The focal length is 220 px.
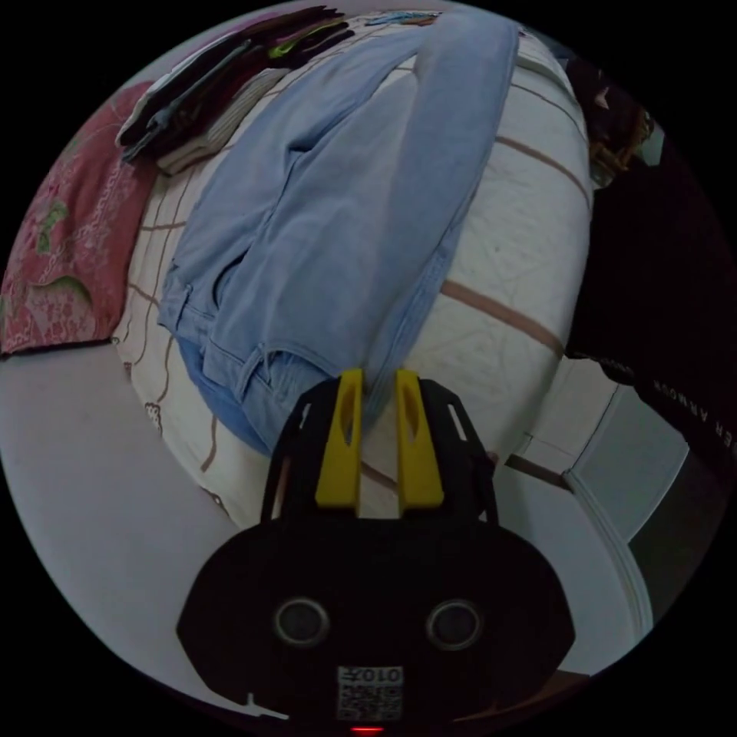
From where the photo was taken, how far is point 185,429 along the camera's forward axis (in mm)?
330

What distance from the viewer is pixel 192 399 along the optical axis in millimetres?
303

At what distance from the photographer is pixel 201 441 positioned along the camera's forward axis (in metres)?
0.309

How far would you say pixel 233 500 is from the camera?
11.17 inches

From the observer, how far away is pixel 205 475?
305mm

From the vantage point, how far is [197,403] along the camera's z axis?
0.300 meters
